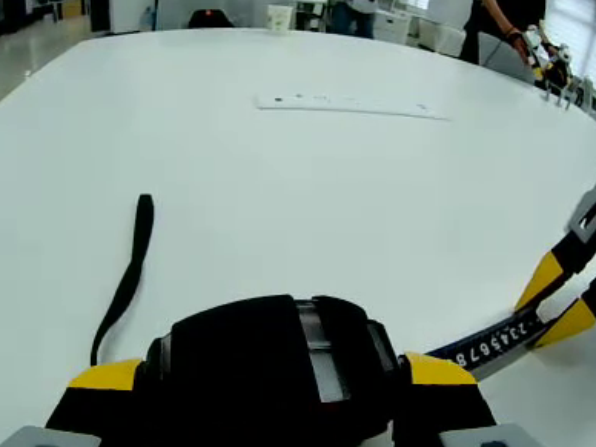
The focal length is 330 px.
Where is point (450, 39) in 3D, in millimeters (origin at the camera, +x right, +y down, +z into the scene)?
(2444, -2843, 4083)

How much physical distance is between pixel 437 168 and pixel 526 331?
0.21m

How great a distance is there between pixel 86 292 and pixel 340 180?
0.738 ft

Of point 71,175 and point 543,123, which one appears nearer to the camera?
point 71,175

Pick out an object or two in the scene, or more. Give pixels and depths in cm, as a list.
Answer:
- black tape measure case (264, 392): 7.7 cm
- blade (496, 341): 16.3 cm

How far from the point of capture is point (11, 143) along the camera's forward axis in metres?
0.28

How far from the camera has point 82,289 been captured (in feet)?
0.56

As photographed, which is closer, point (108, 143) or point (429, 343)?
point (429, 343)

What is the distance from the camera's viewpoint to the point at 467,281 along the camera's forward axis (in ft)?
0.72

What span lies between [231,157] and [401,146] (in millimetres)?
200

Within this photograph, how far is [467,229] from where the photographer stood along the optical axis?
265mm

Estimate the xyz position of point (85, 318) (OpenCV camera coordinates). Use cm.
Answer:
(-12.6, 5.9, 15.8)

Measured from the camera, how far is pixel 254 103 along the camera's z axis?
0.40 meters

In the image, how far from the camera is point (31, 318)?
146mm

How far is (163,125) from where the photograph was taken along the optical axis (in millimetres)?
333

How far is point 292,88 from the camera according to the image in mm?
457

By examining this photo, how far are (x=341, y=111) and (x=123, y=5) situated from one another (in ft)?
16.50

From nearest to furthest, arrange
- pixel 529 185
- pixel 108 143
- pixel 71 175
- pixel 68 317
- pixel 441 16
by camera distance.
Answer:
pixel 68 317 → pixel 71 175 → pixel 108 143 → pixel 529 185 → pixel 441 16
